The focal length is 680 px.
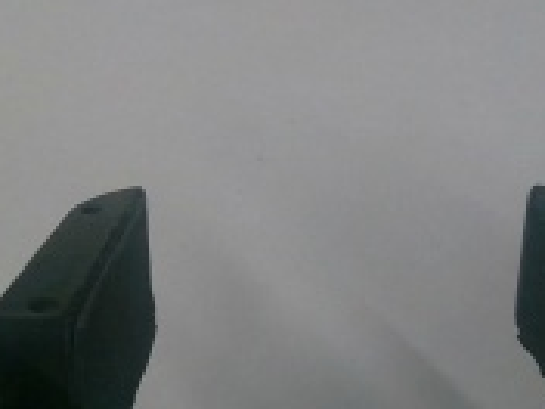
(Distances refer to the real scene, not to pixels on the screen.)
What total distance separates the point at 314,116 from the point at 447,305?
58 mm

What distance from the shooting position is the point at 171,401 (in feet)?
0.431

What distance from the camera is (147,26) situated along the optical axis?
0.638 feet

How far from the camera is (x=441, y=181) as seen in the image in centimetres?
15.1

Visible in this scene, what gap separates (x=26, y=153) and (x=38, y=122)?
0.034ft

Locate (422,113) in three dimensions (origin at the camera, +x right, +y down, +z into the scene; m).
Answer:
(0.036, -0.022, 0.163)

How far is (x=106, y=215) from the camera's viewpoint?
3.55 inches

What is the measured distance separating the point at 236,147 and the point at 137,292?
0.257ft

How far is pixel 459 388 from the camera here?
0.411ft

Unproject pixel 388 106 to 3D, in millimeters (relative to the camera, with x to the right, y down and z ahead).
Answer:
(29, -24, 165)

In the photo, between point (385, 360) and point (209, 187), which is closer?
point (385, 360)

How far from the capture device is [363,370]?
130mm

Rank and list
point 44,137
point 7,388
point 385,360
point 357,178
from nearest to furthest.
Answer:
point 7,388, point 385,360, point 357,178, point 44,137

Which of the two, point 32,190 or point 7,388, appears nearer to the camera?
point 7,388

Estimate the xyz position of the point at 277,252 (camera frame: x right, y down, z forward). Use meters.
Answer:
(0.001, 0.010, 0.146)

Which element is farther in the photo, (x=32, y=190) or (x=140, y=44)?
(x=140, y=44)

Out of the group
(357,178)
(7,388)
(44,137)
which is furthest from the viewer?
(44,137)

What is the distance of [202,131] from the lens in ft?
0.553

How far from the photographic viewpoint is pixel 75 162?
0.169m

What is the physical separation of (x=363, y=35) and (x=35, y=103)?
0.298 feet

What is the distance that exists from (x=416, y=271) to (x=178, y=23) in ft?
0.336

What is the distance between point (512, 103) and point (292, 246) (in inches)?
2.53

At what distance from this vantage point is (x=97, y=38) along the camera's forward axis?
0.194m
